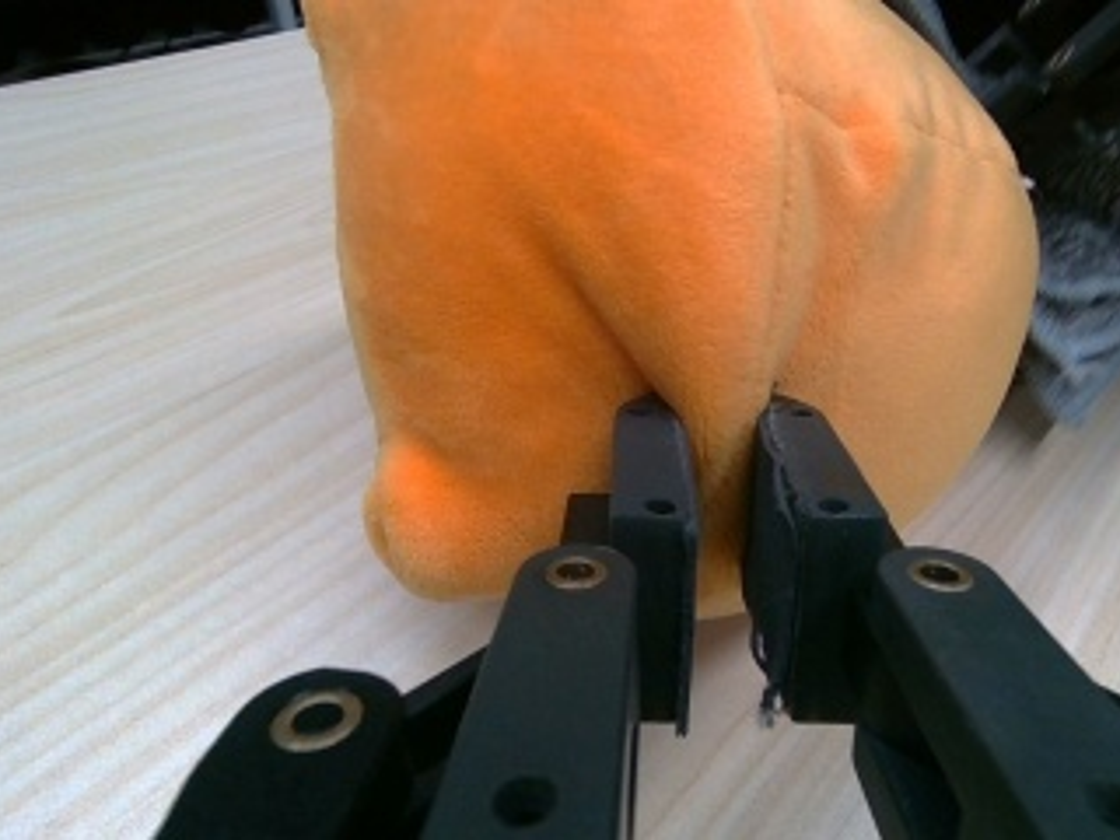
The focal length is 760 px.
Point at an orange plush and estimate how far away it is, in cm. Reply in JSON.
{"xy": [659, 225], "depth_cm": 8.9}
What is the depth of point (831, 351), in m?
0.105
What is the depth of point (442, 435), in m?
0.101
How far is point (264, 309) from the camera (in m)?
0.213
